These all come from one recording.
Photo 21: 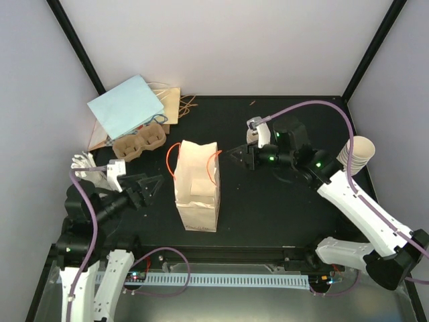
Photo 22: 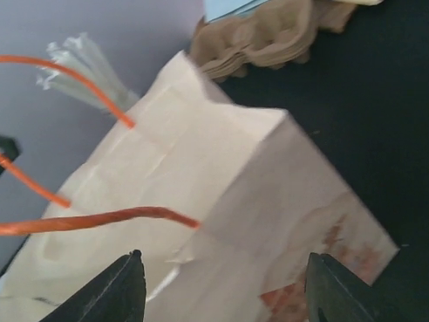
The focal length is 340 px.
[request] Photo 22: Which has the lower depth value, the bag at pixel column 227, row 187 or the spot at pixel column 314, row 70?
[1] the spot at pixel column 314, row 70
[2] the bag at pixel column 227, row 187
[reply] 2
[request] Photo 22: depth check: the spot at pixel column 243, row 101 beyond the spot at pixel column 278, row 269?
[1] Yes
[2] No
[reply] 1
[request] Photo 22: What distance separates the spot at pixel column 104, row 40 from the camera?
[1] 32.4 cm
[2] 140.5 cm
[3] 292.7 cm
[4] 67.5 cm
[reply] 4
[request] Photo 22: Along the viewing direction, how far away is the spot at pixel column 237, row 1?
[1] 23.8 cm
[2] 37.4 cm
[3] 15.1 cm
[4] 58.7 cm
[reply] 4
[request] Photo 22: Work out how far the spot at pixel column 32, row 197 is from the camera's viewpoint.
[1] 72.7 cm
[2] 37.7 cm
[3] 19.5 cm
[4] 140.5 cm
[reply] 1
